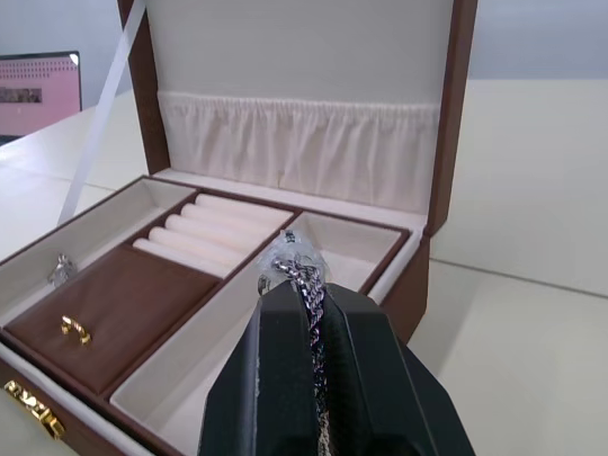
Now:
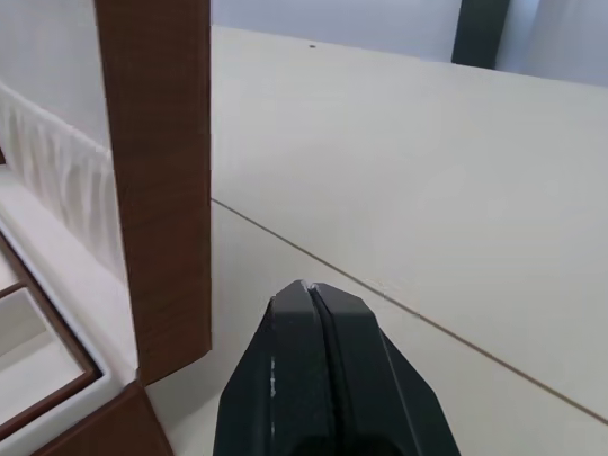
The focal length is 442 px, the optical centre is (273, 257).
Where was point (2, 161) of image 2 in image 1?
[169, 165]
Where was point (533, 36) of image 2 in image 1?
hidden
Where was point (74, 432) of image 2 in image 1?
[411, 261]
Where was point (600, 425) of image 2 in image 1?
out of view
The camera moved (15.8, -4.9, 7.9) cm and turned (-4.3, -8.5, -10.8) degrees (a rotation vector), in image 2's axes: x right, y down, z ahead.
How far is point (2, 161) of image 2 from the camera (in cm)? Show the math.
Match in image 1: (169, 165)
Lens distortion: small
Corrected for the turn = (169, 165) rotated by (4.3, 8.5, 10.8) degrees = (257, 120)
Disparity in x = 257 − 2 = 255 px
Pixels from centre = 257 − 273 = -16 px
Depth = (focal length × move right − pixels from centre × move ahead) / disparity = (442 × 15.8 − (-16) × 7.9) / 255 = (6983.6 − (-126.4)) / 255 = 7110 / 255 = 27.9 cm
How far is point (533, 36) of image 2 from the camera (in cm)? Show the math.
Match in image 1: hidden, so can't triangulate
Estimated depth ≈ 57.0 cm
